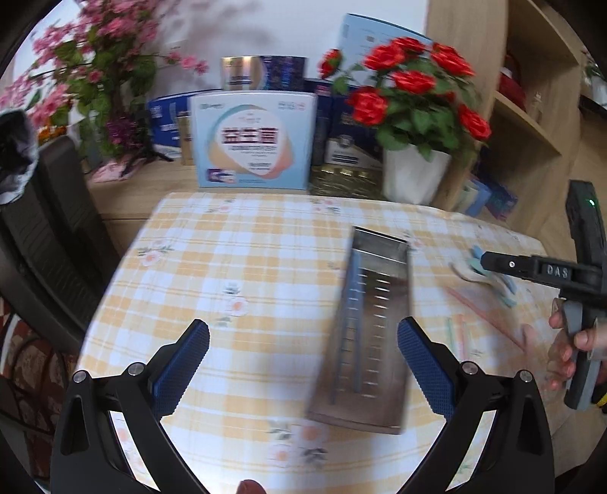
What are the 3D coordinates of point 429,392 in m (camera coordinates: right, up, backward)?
(0.049, -0.054, -0.068)

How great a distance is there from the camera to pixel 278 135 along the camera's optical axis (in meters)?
0.468

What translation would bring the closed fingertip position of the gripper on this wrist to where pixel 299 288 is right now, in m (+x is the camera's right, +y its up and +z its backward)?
(-0.003, -0.014, -0.191)

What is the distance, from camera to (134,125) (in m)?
0.533

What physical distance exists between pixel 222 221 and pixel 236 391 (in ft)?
0.969

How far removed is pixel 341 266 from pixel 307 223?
11.4cm

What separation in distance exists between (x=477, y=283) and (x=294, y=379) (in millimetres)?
382

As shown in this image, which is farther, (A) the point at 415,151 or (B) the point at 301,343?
(A) the point at 415,151

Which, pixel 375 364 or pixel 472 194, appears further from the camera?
pixel 472 194

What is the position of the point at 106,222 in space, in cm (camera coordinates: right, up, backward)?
(-53.7, 8.3, -46.9)

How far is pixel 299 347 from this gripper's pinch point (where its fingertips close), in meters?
0.150

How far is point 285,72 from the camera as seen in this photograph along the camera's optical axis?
1.476 feet

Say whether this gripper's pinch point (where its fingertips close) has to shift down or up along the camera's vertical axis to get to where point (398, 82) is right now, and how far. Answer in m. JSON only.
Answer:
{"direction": "up", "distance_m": 0.307}

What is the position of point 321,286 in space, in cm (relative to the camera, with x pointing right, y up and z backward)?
(2.8, -4.8, -32.8)

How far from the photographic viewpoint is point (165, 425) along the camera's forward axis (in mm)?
165

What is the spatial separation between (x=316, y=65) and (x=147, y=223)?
0.659 m

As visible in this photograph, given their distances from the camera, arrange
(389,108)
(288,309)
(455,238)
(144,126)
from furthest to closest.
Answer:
(144,126) > (455,238) > (389,108) > (288,309)

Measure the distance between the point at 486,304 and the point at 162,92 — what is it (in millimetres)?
1093

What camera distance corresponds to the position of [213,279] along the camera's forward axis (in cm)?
31.6

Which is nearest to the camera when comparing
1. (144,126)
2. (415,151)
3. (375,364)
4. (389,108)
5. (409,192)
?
(375,364)

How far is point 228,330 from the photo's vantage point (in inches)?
10.37

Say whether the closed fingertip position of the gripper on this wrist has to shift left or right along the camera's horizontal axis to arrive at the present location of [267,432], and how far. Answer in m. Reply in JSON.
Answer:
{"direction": "left", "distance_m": 0.034}

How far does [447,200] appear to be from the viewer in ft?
1.617

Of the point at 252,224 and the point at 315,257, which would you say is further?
the point at 252,224

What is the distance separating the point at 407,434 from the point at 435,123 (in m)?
0.436

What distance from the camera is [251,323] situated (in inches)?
10.82

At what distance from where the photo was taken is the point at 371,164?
2.316ft
